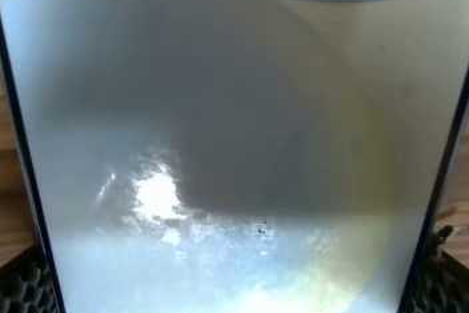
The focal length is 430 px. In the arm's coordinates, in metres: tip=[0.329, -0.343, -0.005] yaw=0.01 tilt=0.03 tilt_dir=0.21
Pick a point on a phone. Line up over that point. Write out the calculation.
Phone: at (241, 16)
Where the gripper would land: (209, 268)
Error right in the image ≈ 0.005 m
Error up in the image ≈ 0.057 m
Image right, in the arm's axes = (cos(yaw), sin(yaw)) = (cos(0.01), sin(0.01)) = (1.000, 0.010)
Image up, in the arm's axes = (-sin(yaw), cos(yaw)) = (-0.010, 1.000)
Move = error right × image right + error up × image up = 0.005 × (1.000, 0.010) + 0.057 × (-0.010, 1.000) = (0.004, 0.057) m
New position = tip + move = (0.329, -0.343) + (0.004, 0.057) = (0.333, -0.286) m
Distance to move = √(0.004² + 0.057²) = 0.057 m
Lined up before moving (within 0.02 m)? 0.057 ≥ 0.02, so no
